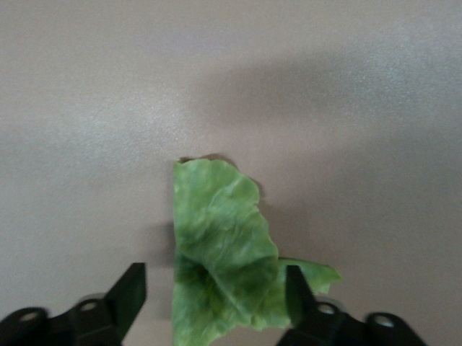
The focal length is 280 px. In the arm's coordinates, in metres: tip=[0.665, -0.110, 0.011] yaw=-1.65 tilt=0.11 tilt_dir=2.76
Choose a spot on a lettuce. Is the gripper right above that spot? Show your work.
Lettuce: pixel (220, 252)
Spot straight below the gripper: (215, 281)
Gap right in the picture ≈ 0.004 m
Gap up in the picture ≈ 0.018 m
Picture right, in the arm's axes = (cos(yaw), sin(yaw)) = (cos(-1.65), sin(-1.65)) = (-0.079, -0.997)
Picture up, in the arm's axes = (-sin(yaw), cos(yaw)) = (0.997, -0.079)
Move = gap right × picture right + gap up × picture up = 0.004 × (-0.079, -0.997) + 0.018 × (0.997, -0.079) = (0.018, -0.005) m
Target = tip + move = (0.665, -0.110) + (0.018, -0.005) = (0.683, -0.115) m
Length of the move = √(0.018² + (-0.005)²) = 0.019 m
Lined up (within 0.02 m)? 0.019 < 0.02, so yes
